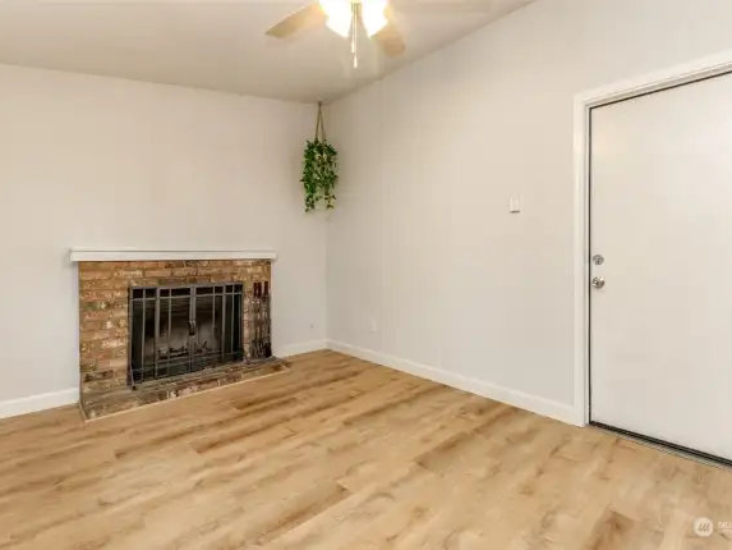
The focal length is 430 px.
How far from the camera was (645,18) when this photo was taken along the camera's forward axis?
7.42 ft

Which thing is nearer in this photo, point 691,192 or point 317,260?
point 691,192

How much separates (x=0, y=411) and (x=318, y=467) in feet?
8.32

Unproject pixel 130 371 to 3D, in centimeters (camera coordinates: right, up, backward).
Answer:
(-192, -79, -358)

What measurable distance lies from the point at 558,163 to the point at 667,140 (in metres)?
0.58

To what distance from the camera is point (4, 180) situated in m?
3.20

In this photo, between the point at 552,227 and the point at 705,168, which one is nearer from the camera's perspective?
the point at 705,168

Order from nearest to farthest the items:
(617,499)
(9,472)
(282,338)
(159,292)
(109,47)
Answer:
1. (617,499)
2. (9,472)
3. (109,47)
4. (159,292)
5. (282,338)

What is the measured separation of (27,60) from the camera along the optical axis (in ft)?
10.4

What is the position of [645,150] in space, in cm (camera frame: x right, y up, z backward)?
(155, 69, -233)

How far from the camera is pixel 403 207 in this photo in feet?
12.4

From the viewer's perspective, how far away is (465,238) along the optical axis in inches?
128

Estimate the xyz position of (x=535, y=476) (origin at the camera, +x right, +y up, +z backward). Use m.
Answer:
(0.84, -0.99, -2.09)

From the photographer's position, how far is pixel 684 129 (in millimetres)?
2196

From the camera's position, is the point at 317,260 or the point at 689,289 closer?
the point at 689,289

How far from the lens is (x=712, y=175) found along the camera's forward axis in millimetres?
2100

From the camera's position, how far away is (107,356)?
11.4 ft

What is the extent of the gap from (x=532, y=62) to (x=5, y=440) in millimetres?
4097

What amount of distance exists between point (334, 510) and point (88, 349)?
8.42 feet

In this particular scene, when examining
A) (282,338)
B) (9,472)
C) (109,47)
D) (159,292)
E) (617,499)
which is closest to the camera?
(617,499)

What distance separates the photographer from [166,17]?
8.94 feet

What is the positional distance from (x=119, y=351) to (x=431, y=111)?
317 centimetres

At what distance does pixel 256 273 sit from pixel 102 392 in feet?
5.12
